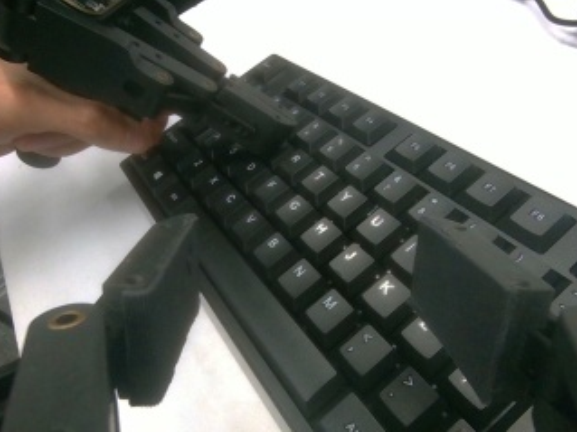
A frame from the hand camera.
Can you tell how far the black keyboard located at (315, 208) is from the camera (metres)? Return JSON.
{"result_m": 0.181}
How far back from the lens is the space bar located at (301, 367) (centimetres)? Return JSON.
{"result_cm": 13.6}
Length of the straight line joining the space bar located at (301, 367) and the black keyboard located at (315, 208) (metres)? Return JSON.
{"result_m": 0.072}
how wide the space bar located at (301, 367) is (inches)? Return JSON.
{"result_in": 0.6}
